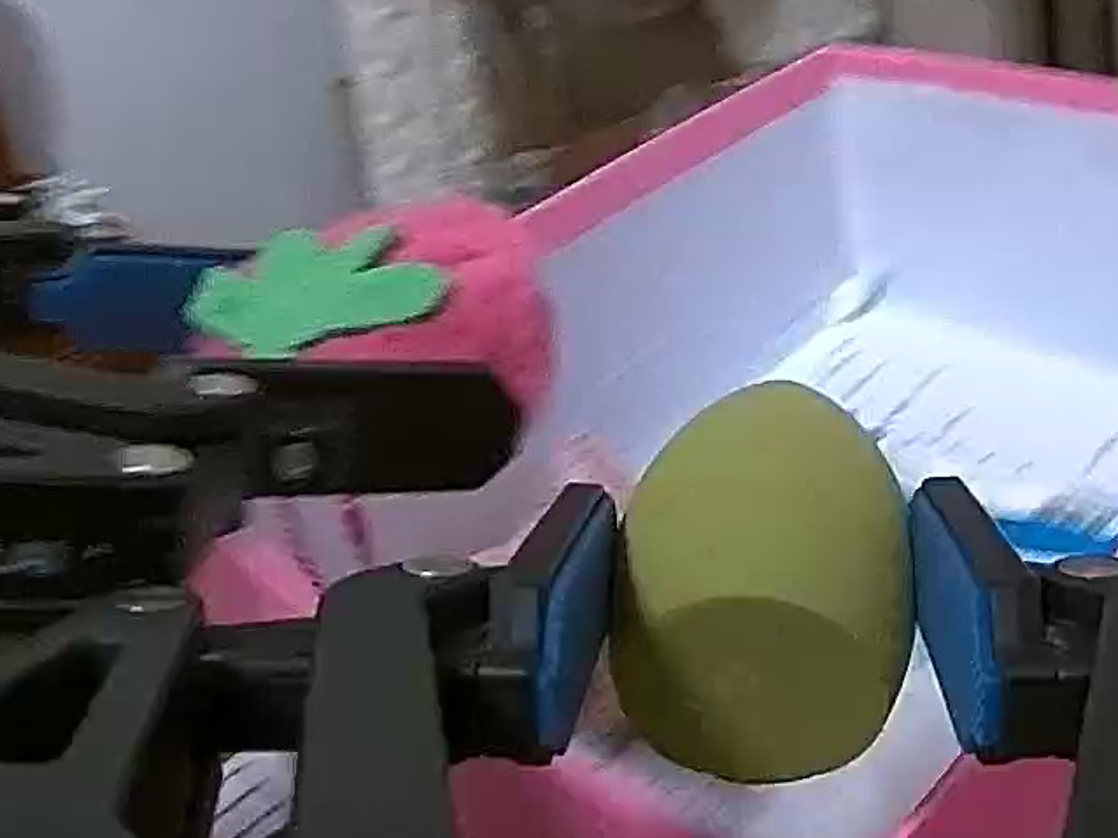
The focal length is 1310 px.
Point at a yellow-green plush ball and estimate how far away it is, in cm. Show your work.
Pixel: (759, 632)
Endpoints: (621, 566), (910, 598)
Apparent size = √((910 − 621)² + (598 − 566)²) = 291 px
True size ≈ 3.0 cm
Distance = focal length × true size ÷ apparent size = 1310 × 3.0 ÷ 291 = 13.5 cm
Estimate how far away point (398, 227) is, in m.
0.211
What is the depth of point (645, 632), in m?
0.129
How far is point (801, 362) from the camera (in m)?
0.479
